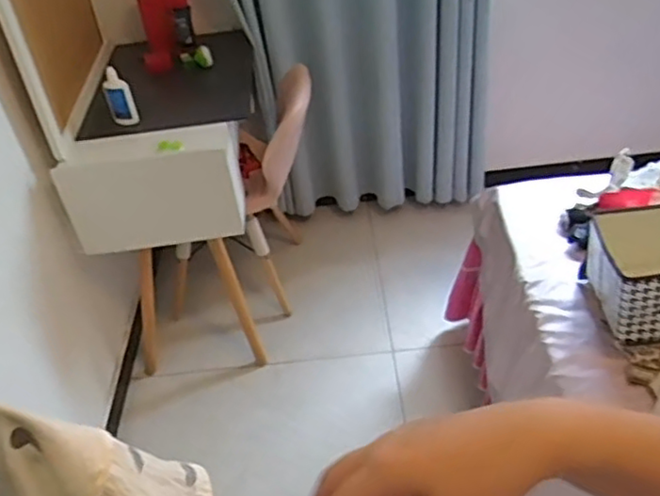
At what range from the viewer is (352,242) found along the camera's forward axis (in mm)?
2350

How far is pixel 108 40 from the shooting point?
2.005 meters

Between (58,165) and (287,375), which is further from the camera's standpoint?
(287,375)

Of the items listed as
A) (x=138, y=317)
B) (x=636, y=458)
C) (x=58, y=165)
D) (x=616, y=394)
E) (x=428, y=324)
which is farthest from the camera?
(x=428, y=324)

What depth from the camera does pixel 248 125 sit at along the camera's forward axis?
2036mm

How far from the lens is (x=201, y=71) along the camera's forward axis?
74.62 inches

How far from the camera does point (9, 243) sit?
1442 mm

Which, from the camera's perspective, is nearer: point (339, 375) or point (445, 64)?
point (339, 375)

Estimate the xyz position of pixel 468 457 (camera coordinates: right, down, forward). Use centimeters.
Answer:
(7.4, 11.2, 34.5)

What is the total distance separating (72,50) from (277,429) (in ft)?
3.749

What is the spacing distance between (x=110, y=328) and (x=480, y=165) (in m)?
1.545

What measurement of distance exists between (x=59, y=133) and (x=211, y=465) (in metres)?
0.898

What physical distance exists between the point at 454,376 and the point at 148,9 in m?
1.379

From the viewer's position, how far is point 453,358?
1832mm

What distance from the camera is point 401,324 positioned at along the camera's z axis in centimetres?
199.7

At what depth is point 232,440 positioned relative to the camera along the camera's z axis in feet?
5.653

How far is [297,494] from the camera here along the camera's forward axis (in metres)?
1.644

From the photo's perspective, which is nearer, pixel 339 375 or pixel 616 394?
pixel 616 394

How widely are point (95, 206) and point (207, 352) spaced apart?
2.070 feet

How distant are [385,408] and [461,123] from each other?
1.176 meters

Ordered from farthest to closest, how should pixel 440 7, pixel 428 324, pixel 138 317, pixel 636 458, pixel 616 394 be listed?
pixel 440 7 → pixel 428 324 → pixel 138 317 → pixel 616 394 → pixel 636 458

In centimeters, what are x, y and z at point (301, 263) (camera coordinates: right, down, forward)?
(-10.1, 5.4, 234.1)

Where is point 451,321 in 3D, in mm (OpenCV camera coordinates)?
(365, 220, 1948)
